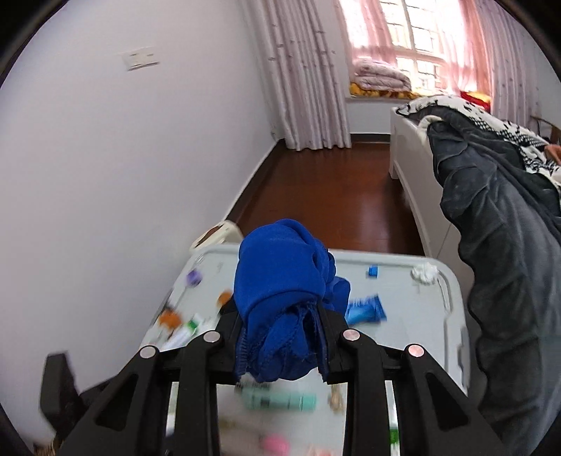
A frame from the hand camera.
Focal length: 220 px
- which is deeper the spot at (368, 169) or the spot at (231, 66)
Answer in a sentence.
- The spot at (368, 169) is further away.
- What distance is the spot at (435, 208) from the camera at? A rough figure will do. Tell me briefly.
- 58 cm from the camera.
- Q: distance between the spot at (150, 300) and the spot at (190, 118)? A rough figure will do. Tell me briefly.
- About 77 cm apart.
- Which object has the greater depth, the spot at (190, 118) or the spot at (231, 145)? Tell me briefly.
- Probably the spot at (231, 145).
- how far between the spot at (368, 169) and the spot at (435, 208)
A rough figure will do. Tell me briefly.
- 92 cm or so.
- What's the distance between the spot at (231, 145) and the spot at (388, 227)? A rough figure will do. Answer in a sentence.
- I get 96 cm.
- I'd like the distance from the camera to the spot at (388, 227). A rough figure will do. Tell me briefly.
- Approximately 100 cm.
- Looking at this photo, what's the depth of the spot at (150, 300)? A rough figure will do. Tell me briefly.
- Approximately 65 cm.
